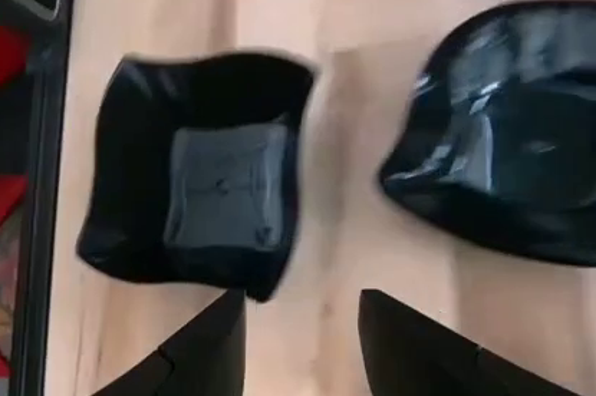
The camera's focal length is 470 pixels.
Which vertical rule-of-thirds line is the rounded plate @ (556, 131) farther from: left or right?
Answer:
Left.
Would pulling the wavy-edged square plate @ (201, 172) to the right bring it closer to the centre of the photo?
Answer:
Yes.
